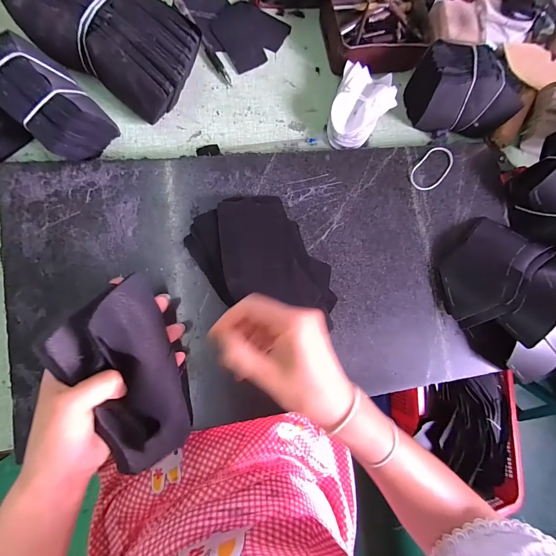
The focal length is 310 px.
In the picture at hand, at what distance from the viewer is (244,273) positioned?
330 millimetres

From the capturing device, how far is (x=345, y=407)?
0.813ft

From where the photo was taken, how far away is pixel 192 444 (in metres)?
0.393

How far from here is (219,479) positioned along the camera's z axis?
13.99 inches

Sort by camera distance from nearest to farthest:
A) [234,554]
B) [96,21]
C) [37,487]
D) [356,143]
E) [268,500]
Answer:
1. [37,487]
2. [234,554]
3. [96,21]
4. [268,500]
5. [356,143]

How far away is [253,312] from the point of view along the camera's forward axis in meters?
0.259

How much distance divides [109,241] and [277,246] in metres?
0.178

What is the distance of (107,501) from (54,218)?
1.129ft

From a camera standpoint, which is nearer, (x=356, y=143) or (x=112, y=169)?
(x=112, y=169)

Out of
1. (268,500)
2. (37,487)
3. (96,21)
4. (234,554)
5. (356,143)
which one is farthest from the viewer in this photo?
(356,143)

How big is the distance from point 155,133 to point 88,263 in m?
0.173

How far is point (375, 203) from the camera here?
38.6cm

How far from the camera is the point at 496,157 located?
442mm

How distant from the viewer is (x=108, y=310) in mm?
235

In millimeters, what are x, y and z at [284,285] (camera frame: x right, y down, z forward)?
(6, 8, 334)

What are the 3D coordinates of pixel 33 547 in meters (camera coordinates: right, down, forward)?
(-0.167, 0.185, 0.213)

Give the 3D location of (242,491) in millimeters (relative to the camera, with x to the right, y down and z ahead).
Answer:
(-41, 245, 356)

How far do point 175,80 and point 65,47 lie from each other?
0.386 ft

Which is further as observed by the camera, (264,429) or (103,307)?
(264,429)

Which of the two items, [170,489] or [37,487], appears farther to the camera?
[170,489]

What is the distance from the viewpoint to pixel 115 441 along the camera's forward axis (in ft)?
0.809

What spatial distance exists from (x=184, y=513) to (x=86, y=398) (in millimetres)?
206

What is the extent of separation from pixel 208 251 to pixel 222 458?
0.252 meters
